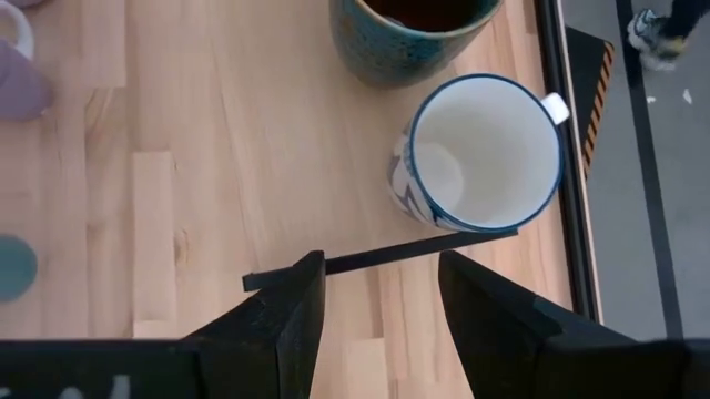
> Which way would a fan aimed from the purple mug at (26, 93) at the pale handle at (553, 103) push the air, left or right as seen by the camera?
right
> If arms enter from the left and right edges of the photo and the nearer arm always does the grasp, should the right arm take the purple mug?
no
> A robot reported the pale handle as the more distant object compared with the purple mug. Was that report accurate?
no
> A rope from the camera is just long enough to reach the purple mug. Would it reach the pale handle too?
yes
